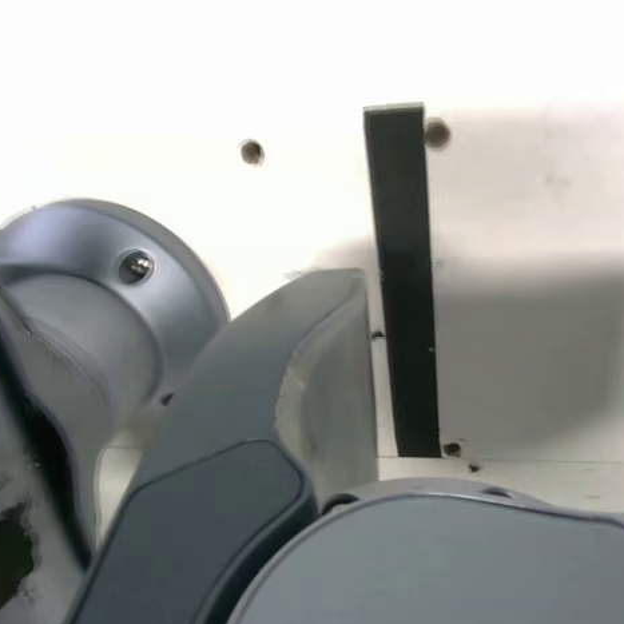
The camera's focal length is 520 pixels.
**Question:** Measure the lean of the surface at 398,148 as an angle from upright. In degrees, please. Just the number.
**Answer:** 90

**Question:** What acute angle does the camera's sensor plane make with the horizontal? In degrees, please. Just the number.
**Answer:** 31

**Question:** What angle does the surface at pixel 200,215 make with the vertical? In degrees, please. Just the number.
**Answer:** 90

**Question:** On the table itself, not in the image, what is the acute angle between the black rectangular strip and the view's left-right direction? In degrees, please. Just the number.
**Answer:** 81

